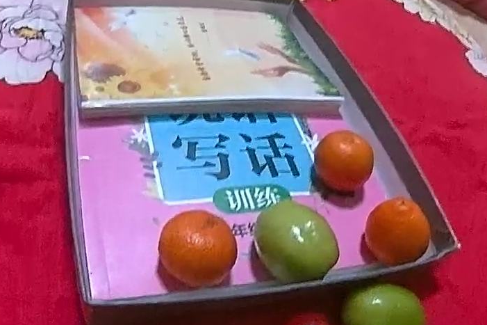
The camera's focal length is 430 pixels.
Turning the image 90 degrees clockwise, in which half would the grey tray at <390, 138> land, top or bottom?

Bottom.

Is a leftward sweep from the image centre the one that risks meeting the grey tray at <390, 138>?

No.

